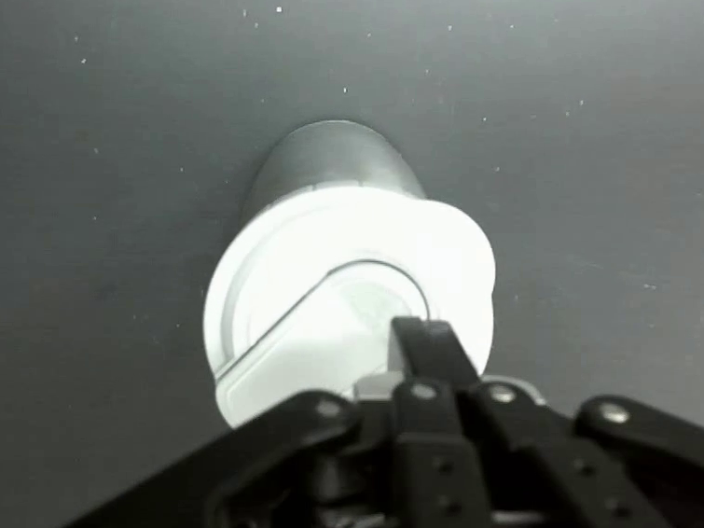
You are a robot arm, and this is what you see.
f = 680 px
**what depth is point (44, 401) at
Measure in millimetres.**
463 millimetres, roughly.

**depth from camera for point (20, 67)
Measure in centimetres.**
It's roughly 40.2 centimetres from the lens.

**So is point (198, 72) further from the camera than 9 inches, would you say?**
yep

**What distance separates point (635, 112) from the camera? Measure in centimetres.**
43.1 centimetres, roughly.

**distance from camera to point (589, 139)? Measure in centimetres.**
Roughly 43.4 centimetres from the viewpoint.

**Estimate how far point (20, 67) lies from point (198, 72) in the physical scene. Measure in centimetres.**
Estimated: 10.7 centimetres.

